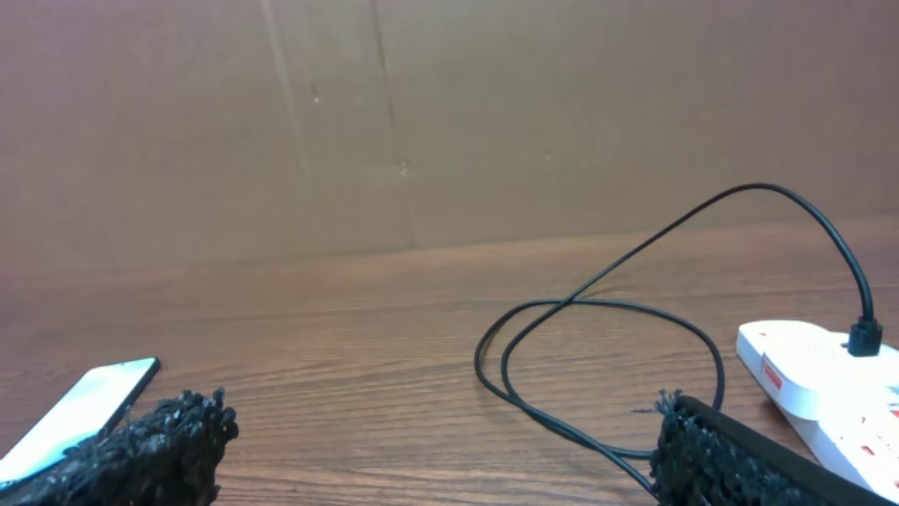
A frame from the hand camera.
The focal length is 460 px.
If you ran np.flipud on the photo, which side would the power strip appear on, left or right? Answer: right
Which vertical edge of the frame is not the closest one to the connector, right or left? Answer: left
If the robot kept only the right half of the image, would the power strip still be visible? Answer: yes
